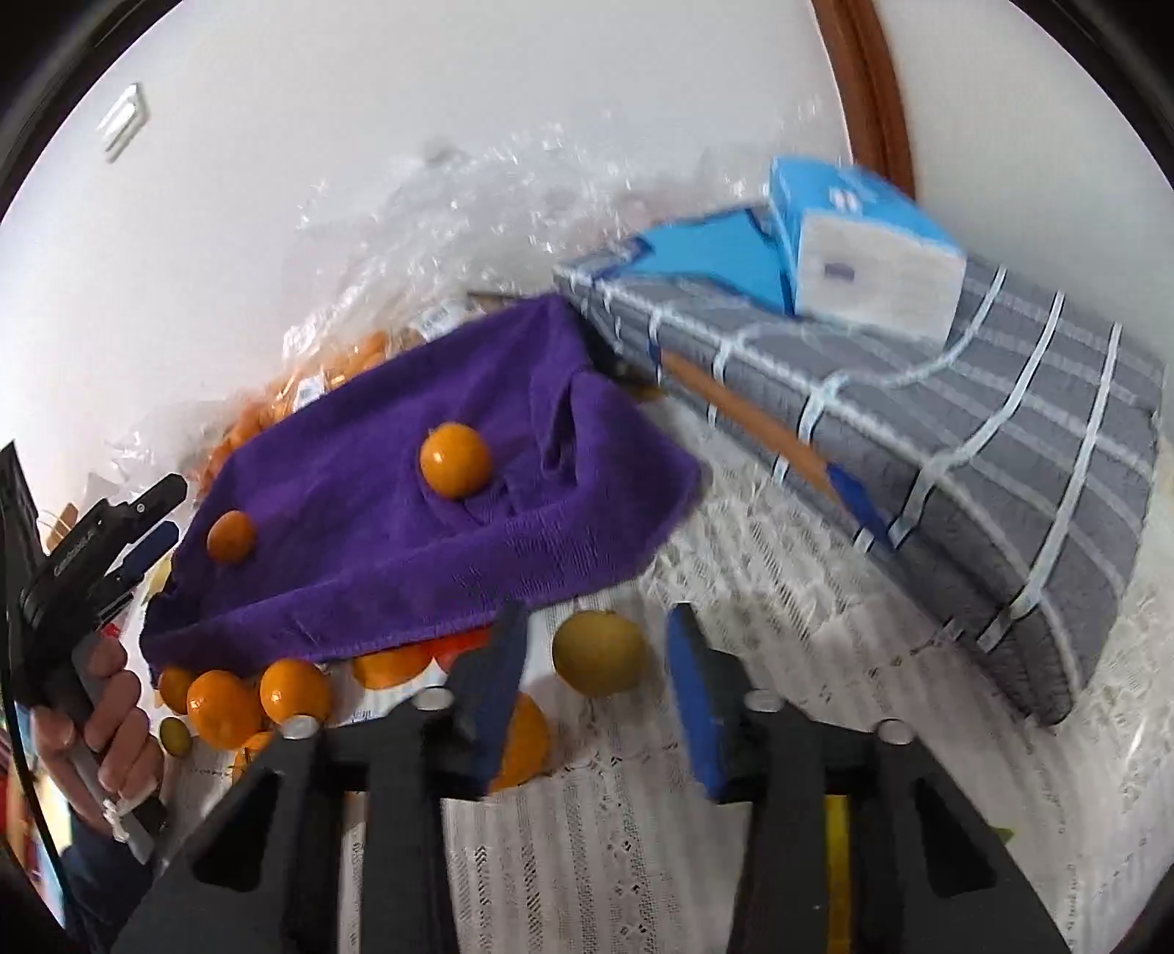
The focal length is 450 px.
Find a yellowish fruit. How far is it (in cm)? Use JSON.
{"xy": [601, 650], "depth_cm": 12.0}
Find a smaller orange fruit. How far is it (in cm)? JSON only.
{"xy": [454, 455], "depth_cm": 18.9}
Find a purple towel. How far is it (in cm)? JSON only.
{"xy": [352, 525], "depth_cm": 22.4}
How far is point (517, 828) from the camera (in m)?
0.106
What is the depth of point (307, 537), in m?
0.234
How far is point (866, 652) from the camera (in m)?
0.111
